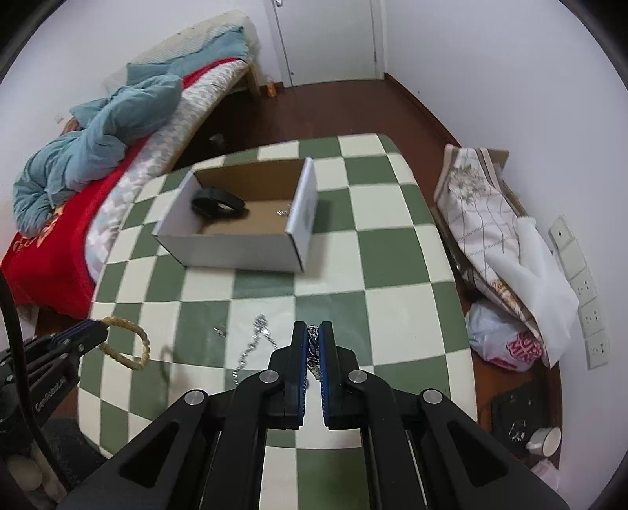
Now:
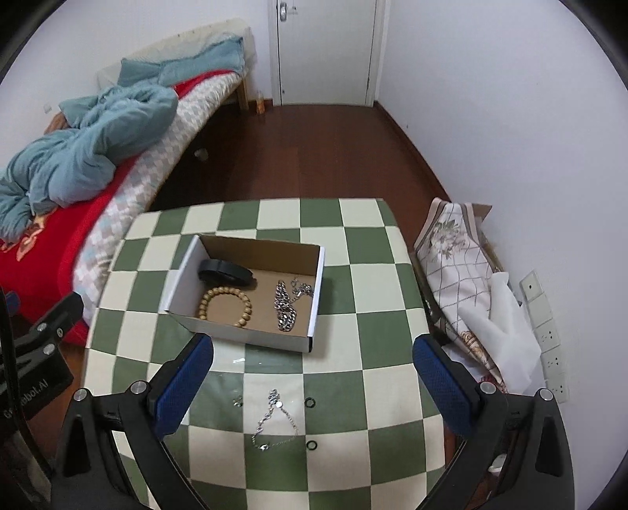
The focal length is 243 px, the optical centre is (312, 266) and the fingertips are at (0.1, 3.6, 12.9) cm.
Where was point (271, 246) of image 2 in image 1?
[260, 168]
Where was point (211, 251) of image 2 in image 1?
[204, 182]
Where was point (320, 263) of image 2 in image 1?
[307, 171]
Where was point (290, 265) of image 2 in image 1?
[281, 187]
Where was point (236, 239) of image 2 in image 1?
[225, 166]
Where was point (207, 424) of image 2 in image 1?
[189, 360]
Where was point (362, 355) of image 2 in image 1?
[365, 273]
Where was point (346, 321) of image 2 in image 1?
[345, 239]
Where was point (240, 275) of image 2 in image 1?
[232, 203]
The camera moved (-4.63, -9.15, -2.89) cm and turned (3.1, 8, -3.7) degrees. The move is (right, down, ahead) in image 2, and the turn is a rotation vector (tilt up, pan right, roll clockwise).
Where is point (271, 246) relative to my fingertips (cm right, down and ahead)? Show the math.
Same point in image 1: (260, 168)
Lens distortion: too large to triangulate
Depth by eye ≈ 31.6 cm
Right of the camera = (x - centre x) · depth / focal length = (271 - 312) · 31.6 / 243 = -5.3 cm
Down from the camera = (y - centre y) · depth / focal length = (246 - 266) · 31.6 / 243 = -2.6 cm
Offset = (right, down, depth) - fingertips = (-5.3, -2.6, 31.6) - (0.1, 3.6, 12.9) = (-5.4, -6.2, 18.7) cm
If I closed now, would that point be between the fingertips? no
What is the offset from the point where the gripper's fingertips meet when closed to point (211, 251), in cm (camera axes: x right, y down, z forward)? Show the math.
Same point in image 1: (204, 182)
Lens distortion: too large to triangulate
Depth by eye ≈ 33.7 cm
Right of the camera ≈ -15.0 cm
Down from the camera ≈ -2.2 cm
Offset = (right, down, depth) - fingertips = (-15.0, -2.2, 33.7) - (0.1, 3.6, 12.9) = (-15.1, -5.8, 20.8) cm
If I closed now, would that point be between the fingertips? no
